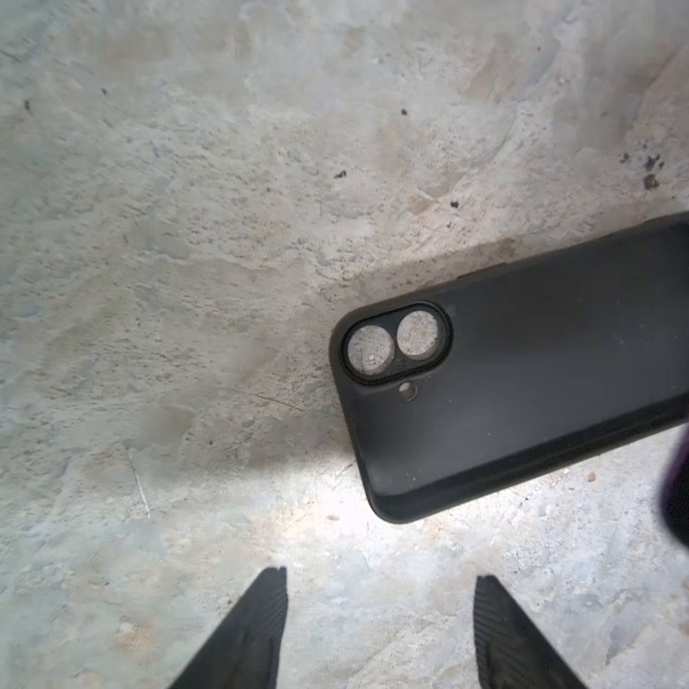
> Should the gripper translate right or left in the image frame to increase separation from the black phone case at 568,364?
Left.
> To move away from the black phone case at 568,364, should the gripper go up or down in the image?
Down.
